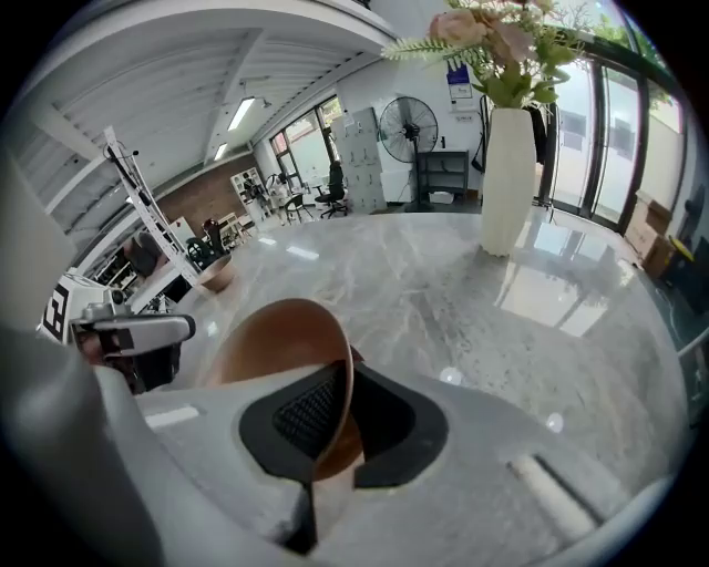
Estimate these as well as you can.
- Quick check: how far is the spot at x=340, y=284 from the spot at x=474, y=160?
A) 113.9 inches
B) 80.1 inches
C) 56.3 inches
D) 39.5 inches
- A)
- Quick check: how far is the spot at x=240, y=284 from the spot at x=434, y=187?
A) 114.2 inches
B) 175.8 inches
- A)
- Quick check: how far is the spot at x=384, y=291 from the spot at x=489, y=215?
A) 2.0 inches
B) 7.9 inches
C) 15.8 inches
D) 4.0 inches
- B)
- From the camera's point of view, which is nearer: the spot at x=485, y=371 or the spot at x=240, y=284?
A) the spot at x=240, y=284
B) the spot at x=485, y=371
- B)
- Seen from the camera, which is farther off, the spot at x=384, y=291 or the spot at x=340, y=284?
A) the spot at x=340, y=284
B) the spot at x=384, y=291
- A)
